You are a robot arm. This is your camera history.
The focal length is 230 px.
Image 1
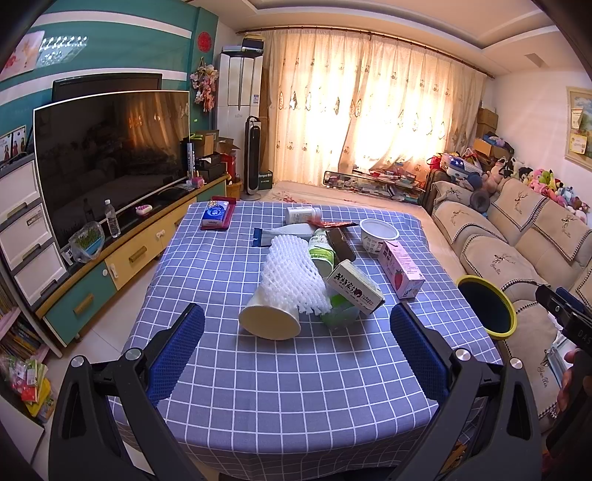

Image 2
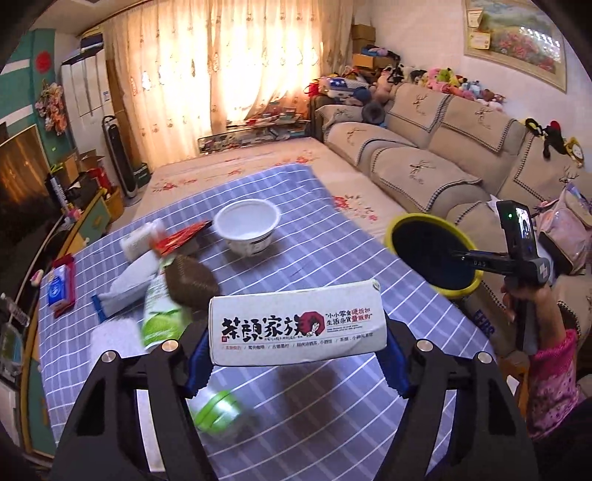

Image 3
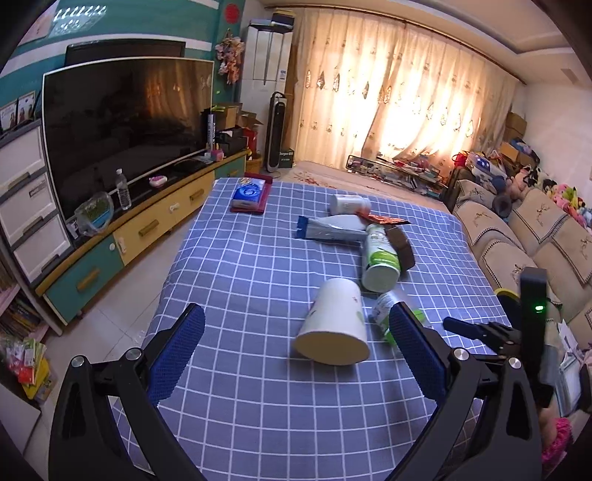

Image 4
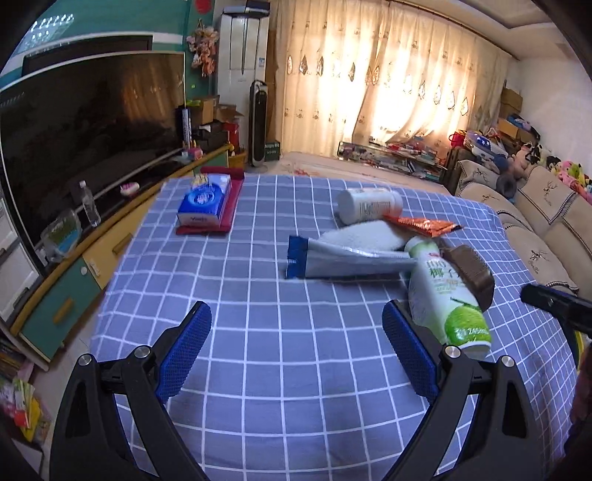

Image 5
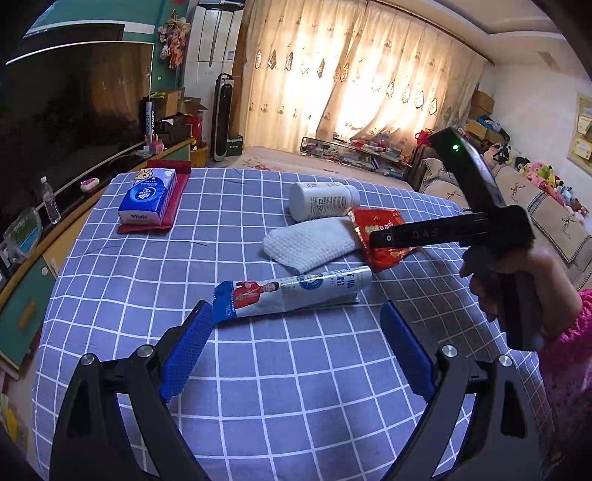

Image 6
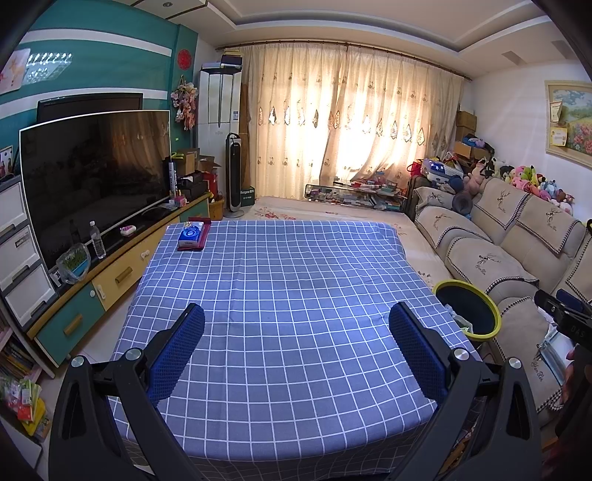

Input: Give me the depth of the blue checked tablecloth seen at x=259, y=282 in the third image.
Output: I'd estimate 31.5 centimetres.
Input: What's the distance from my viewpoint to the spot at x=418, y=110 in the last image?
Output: 228.3 centimetres.
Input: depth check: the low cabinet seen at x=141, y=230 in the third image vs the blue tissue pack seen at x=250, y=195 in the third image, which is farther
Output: The low cabinet is the more distant one.
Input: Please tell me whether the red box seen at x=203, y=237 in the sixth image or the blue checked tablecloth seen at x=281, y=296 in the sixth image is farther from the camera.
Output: The red box is further.
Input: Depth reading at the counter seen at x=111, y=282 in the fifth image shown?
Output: Its depth is about 15.4 centimetres.
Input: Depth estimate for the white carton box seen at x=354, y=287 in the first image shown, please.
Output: Close to 27.6 centimetres.
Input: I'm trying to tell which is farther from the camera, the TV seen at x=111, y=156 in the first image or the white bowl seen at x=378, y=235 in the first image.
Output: The TV sits farther back.
